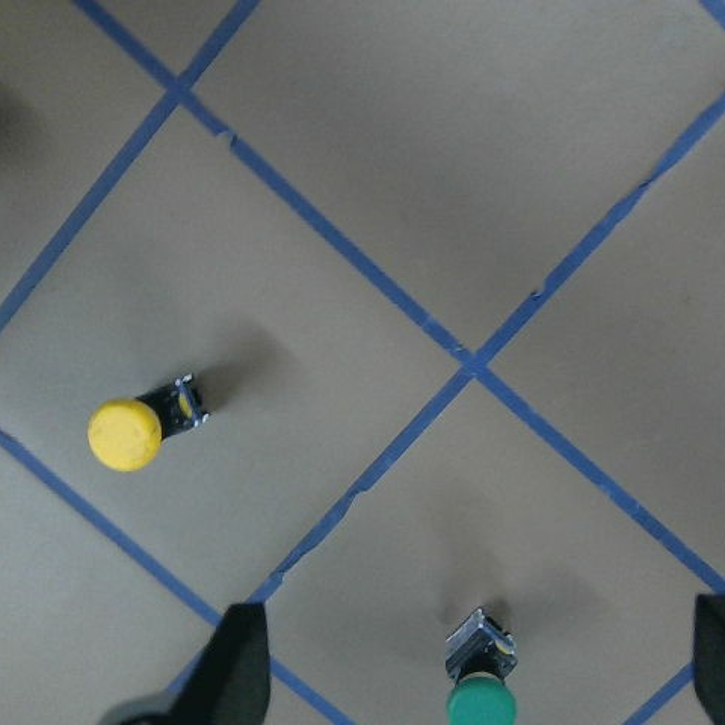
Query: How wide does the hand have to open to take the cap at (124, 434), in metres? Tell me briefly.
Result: Probably around 0.038 m.
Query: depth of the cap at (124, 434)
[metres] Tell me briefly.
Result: The cap at (124, 434) sits about 0.367 m away.
